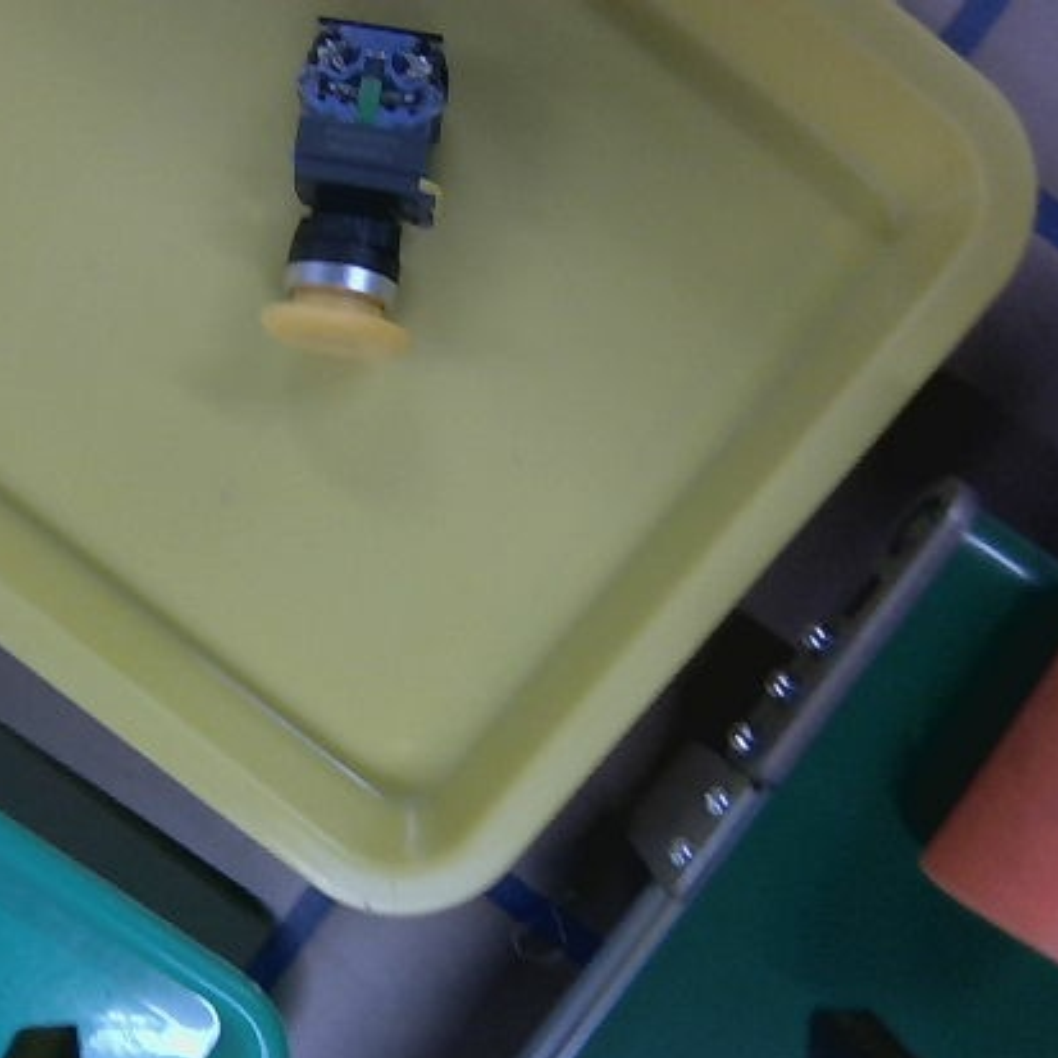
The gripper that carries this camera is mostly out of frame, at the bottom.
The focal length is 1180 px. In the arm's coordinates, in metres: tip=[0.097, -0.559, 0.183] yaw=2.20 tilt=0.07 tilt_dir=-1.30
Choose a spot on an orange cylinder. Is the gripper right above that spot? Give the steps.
Orange cylinder: pixel (1046, 846)
Spot straight below the gripper: (435, 780)
Error right in the picture: about 0.128 m
Error up in the picture: about 0.003 m
Picture right, in the arm's axes = (cos(yaw), sin(yaw)) = (cos(2.20), sin(2.20)) = (-0.589, 0.808)
Picture up, in the arm's axes = (-sin(yaw), cos(yaw)) = (-0.808, -0.589)
Move = error right * picture right + error up * picture up = 0.128 * (-0.589, 0.808) + 0.003 * (-0.808, -0.589) = (-0.078, 0.102) m
Goal = tip + move = (0.097, -0.559) + (-0.078, 0.102) = (0.019, -0.457) m
Distance to move = sqrt((-0.078)^2 + 0.102^2) = 0.128 m
Lined up (within 0.02 m)? 0.128 >= 0.02, so no
